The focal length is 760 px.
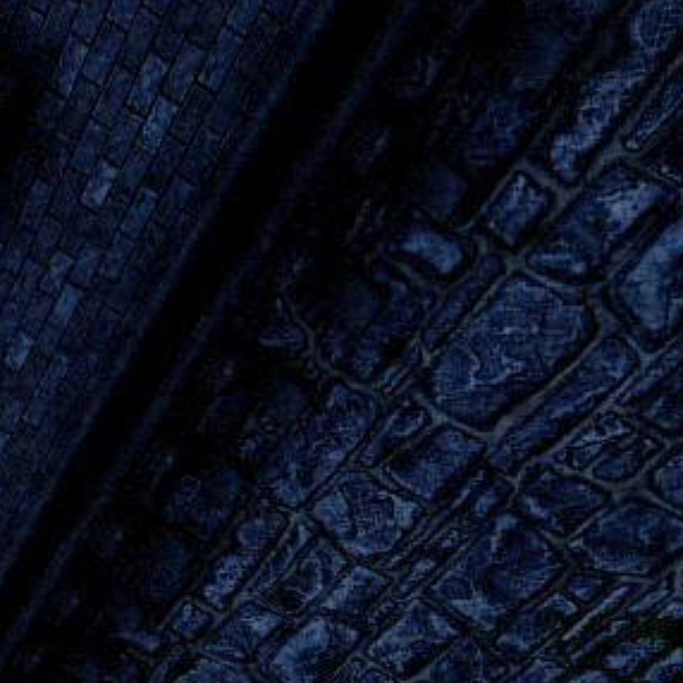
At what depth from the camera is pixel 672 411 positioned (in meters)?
5.55

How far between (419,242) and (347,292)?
61 cm

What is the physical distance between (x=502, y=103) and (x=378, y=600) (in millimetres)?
4419

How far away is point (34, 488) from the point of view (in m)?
6.26

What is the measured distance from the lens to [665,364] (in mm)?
5399

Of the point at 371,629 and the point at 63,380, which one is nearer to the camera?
the point at 63,380

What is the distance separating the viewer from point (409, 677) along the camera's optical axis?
7.25 metres

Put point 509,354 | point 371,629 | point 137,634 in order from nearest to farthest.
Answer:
point 509,354
point 371,629
point 137,634

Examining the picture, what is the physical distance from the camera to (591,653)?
6742 millimetres

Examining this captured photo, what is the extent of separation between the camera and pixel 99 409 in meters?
5.71

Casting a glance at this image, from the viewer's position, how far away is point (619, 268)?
5.15 meters

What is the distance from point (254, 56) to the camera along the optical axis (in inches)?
176

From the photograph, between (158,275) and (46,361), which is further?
(46,361)

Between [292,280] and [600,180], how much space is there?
2126mm

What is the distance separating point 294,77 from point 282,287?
1.41 metres

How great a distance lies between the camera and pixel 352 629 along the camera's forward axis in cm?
709

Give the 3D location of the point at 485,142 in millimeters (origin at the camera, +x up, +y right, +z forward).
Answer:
(1285, 944, 4936)

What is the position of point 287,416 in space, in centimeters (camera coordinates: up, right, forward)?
(-58, -40, 589)

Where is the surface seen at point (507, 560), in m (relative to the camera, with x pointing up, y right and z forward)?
(-1.87, 1.43, 6.42)

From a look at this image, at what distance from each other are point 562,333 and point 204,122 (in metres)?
2.82

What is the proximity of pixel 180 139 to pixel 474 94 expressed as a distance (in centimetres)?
185

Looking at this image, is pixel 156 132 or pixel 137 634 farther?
pixel 137 634

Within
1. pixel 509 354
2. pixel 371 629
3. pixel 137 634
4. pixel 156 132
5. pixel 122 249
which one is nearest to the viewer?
pixel 156 132
